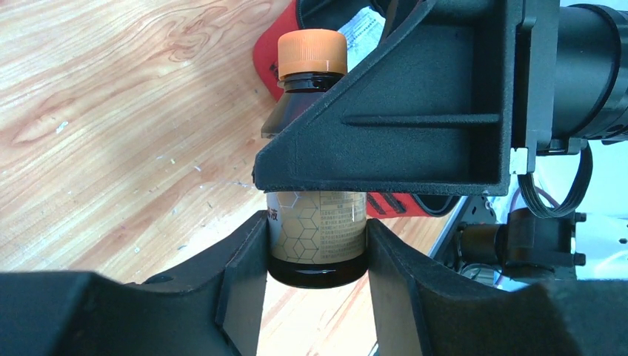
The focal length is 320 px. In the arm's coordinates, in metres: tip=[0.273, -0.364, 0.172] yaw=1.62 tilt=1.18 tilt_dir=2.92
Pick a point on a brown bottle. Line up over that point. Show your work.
Brown bottle: pixel (317, 219)
Where the gripper would land: (318, 221)
Gap right in the image ≈ -0.017 m
Gap up in the image ≈ -0.002 m
Image right, in the arm's axes = (cos(yaw), sin(yaw)) = (cos(1.62), sin(1.62)) = (-0.049, 0.999)
Image up, in the arm's axes = (-sin(yaw), cos(yaw)) = (-0.999, -0.049)
Move = gap right × image right + gap up × image up = -0.017 × (-0.049, 0.999) + (-0.002) × (-0.999, -0.049) = (0.003, -0.017) m
New position = tip + move = (0.273, -0.364) + (0.003, -0.017) = (0.276, -0.381) m
Distance to move = √(0.003² + (-0.017)²) = 0.017 m
Lined up already (within 0.02 m)? 0.017 < 0.02, so yes
